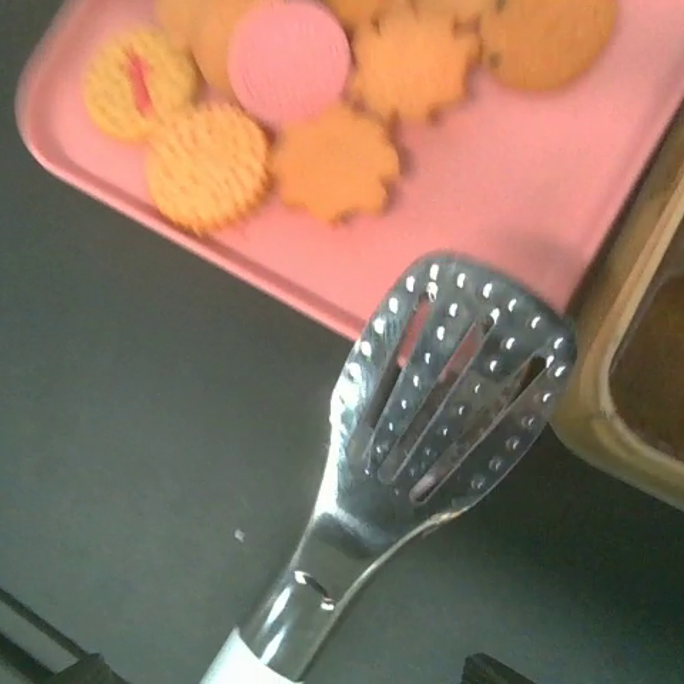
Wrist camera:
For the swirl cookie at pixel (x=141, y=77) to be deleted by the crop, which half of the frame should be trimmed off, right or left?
left

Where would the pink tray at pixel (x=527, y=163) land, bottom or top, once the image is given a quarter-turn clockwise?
bottom

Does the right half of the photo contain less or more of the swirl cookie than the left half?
less

